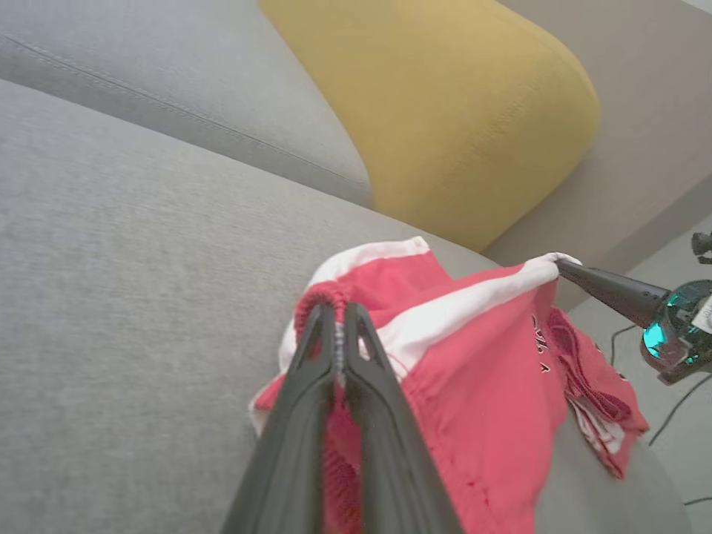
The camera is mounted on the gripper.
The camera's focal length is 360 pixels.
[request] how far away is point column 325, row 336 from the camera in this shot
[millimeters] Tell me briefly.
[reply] The depth is 88 mm.
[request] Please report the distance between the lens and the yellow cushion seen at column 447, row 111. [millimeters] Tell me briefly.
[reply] Around 621 mm.
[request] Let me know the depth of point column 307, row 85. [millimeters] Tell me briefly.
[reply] Somewhere near 726 mm.
